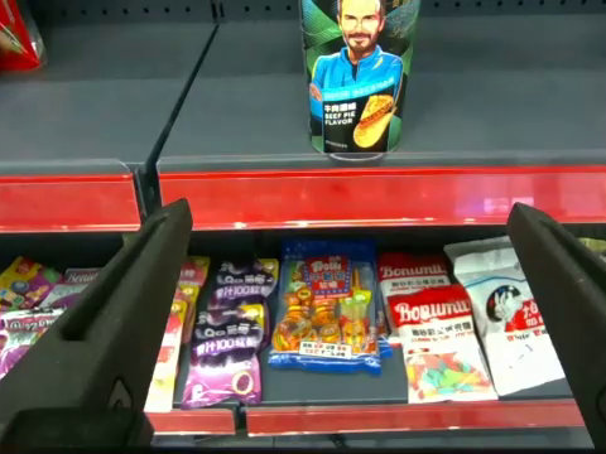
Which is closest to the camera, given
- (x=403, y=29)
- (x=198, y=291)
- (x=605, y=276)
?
(x=605, y=276)

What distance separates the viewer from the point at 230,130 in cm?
30.9

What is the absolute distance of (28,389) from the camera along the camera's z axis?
6.9 cm

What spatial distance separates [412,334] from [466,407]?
123mm

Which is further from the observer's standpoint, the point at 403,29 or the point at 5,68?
the point at 5,68

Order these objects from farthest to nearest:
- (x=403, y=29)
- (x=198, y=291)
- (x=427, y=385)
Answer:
(x=198, y=291) > (x=427, y=385) > (x=403, y=29)

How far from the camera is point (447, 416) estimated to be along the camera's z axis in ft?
1.87

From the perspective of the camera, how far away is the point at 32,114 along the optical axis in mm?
353

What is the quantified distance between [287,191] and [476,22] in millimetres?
352

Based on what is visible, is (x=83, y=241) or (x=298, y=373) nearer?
(x=298, y=373)

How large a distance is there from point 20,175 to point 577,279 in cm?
33.2

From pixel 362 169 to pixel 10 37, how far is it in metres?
0.39

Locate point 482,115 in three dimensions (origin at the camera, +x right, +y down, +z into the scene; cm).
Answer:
(13.9, -8.6, 31.3)

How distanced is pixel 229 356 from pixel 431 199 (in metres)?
0.44

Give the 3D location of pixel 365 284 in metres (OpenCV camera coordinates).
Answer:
(0.103, 0.095, 0.670)

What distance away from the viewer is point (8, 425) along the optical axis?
0.06 meters

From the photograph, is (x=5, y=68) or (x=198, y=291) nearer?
(x=5, y=68)

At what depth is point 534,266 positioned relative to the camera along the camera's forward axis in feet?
0.36

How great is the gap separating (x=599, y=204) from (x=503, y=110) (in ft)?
0.33

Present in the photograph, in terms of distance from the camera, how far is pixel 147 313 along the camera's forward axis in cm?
9.5

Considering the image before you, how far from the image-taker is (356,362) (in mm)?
580

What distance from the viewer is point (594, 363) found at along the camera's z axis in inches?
3.28

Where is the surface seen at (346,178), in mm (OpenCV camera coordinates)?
(29, -32, 274)
